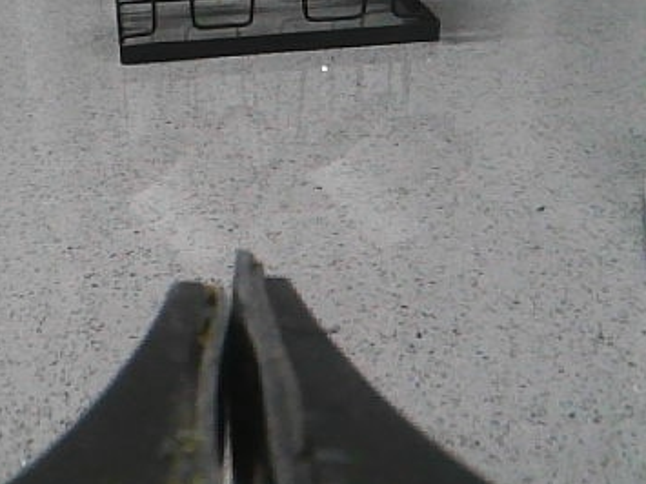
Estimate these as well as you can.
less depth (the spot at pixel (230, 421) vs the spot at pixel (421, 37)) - The spot at pixel (230, 421).
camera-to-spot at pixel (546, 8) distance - 27 in.
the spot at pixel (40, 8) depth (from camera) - 27 in.
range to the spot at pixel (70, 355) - 14 in.
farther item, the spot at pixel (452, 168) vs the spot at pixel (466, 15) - The spot at pixel (466, 15).
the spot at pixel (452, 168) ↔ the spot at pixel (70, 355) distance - 9 in.
